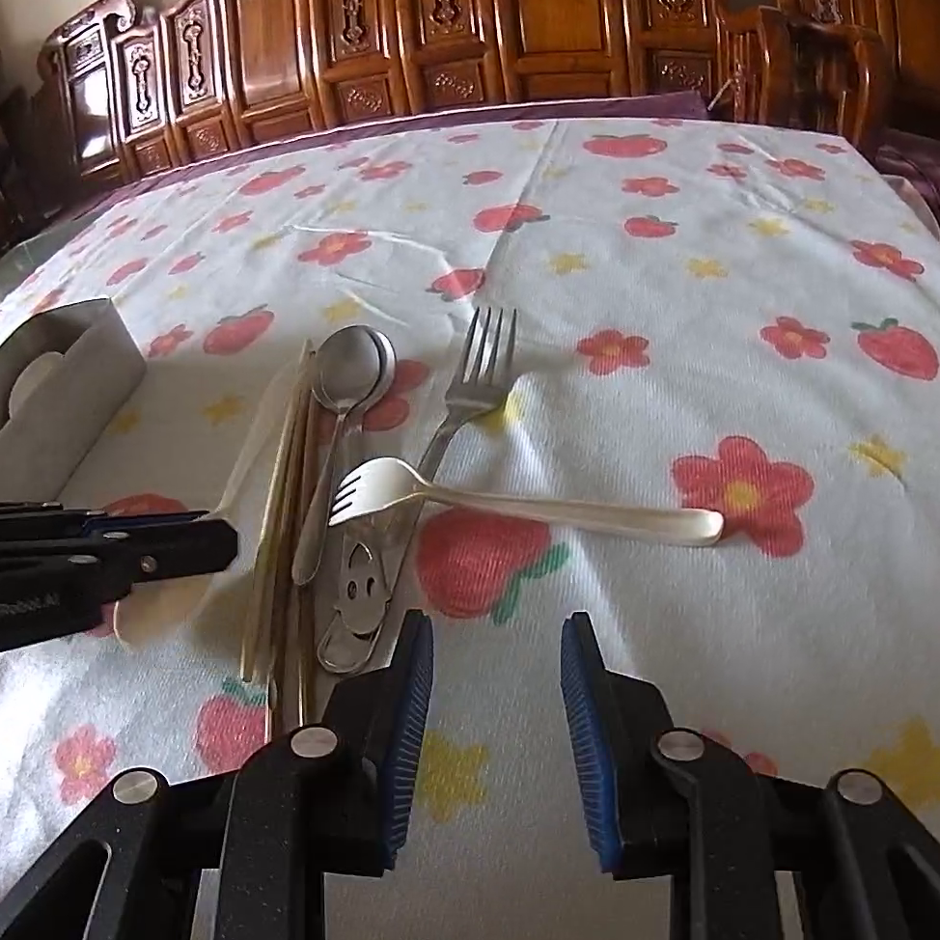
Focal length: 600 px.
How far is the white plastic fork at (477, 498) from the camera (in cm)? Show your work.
True span ≈ 13.9 cm
Edge pixels: (337, 490), (716, 512)
Span in the image = sqrt((716 - 337)^2 + (512 - 490)^2) = 380 px
Distance from the camera = focal length * true span / span in the image = 600 * 13.9 / 380 = 21.9 cm
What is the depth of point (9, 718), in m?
0.177
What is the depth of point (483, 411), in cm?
25.5
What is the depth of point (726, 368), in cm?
25.4
